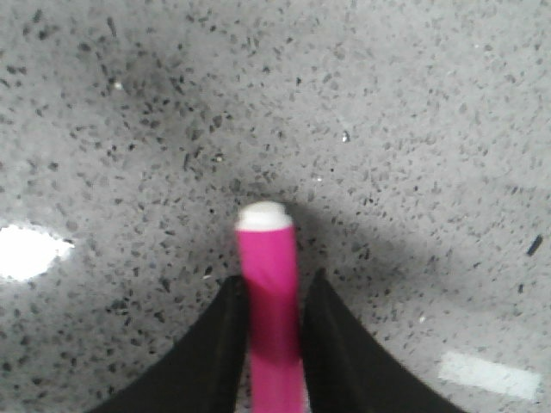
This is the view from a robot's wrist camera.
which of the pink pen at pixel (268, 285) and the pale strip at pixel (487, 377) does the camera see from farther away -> the pale strip
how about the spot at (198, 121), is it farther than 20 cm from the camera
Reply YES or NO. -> NO
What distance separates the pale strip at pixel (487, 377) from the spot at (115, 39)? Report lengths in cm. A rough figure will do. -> approx. 15 cm
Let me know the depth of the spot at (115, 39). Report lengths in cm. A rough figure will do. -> approx. 9 cm
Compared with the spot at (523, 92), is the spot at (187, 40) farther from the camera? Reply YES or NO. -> NO
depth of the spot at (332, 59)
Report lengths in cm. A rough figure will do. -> approx. 11 cm
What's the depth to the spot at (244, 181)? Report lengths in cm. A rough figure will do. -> approx. 11 cm
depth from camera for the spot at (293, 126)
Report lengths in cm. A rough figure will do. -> approx. 11 cm
